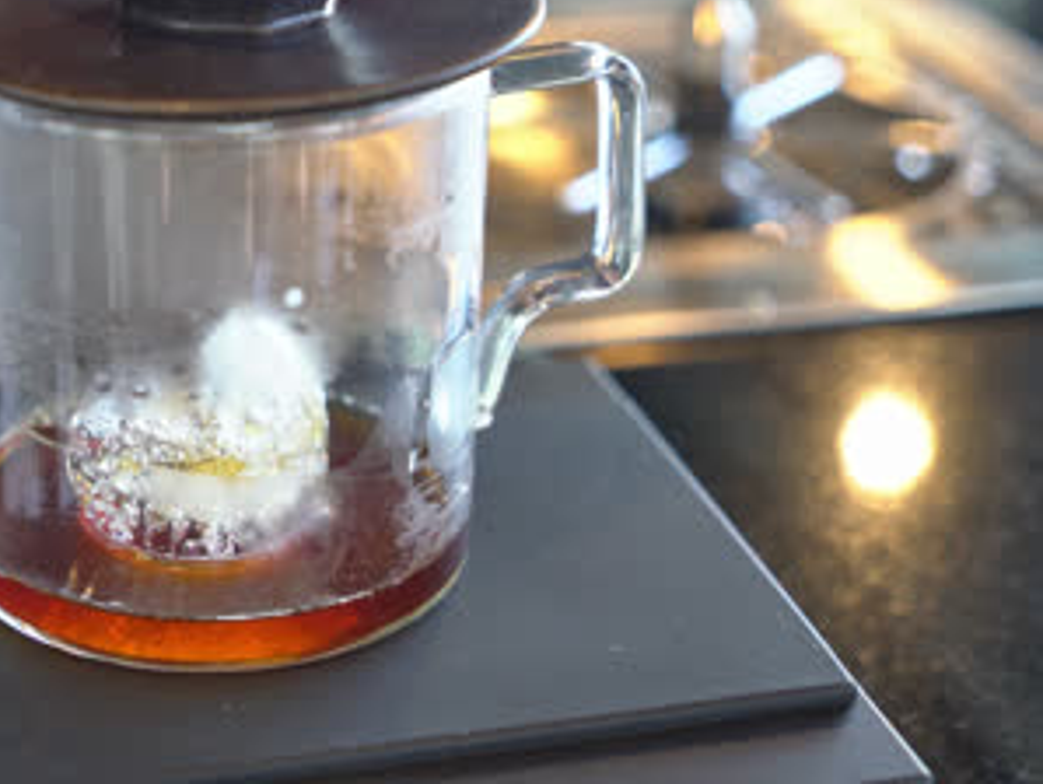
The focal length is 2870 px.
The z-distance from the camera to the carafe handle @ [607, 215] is 505 millimeters.
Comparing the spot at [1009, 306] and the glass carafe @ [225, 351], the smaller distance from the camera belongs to the glass carafe @ [225, 351].
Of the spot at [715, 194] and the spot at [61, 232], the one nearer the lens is the spot at [61, 232].
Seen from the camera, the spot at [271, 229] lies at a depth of 492 millimeters.
